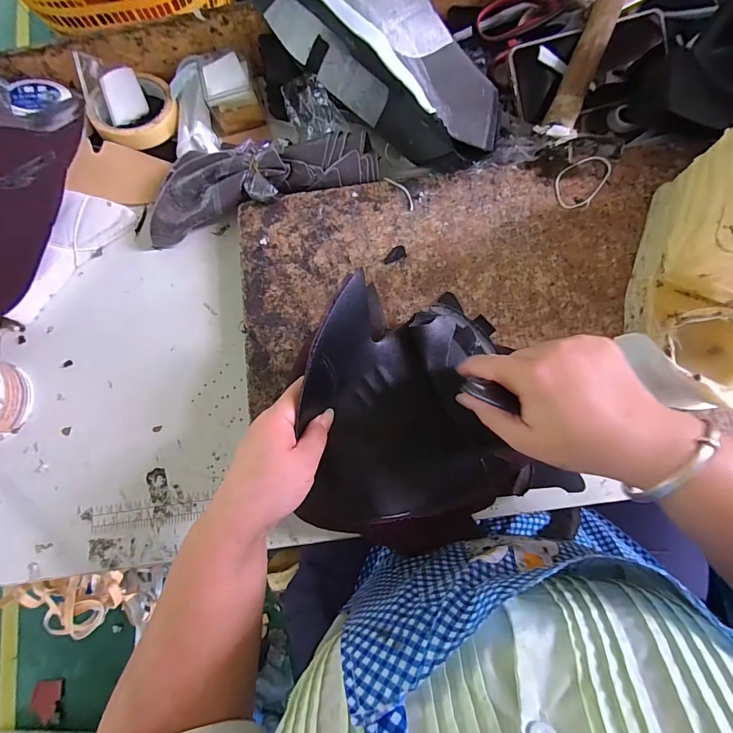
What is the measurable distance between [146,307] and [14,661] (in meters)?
1.273

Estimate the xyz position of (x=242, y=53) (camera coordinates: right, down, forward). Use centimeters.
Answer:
(-14.0, -35.2, 43.5)

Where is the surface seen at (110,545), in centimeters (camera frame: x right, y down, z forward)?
(-25.1, 17.5, 38.0)

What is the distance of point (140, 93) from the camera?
44.5cm

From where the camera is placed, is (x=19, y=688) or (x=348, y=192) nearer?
(x=348, y=192)

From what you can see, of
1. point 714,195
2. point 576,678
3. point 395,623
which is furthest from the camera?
point 714,195

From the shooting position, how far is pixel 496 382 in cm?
26.2

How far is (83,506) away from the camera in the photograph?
38.9 centimetres

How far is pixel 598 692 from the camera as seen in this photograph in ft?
0.545

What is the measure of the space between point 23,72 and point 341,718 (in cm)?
66.0

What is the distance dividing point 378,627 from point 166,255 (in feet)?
1.380

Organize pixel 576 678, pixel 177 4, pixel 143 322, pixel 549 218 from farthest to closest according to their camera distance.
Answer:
pixel 177 4 > pixel 143 322 > pixel 549 218 > pixel 576 678

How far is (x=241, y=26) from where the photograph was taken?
0.414m

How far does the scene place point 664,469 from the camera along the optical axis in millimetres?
212

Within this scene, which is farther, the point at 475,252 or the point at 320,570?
the point at 320,570

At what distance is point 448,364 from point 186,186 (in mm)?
334

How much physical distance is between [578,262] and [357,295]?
22.6cm

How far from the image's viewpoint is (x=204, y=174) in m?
0.408

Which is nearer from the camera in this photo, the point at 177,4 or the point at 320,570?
the point at 320,570

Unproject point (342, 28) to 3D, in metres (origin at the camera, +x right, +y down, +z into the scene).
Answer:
(-0.021, -0.303, 0.346)

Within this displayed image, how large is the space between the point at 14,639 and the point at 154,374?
120.9cm

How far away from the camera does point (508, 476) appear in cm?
32.5

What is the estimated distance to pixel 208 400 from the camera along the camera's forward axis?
0.400m
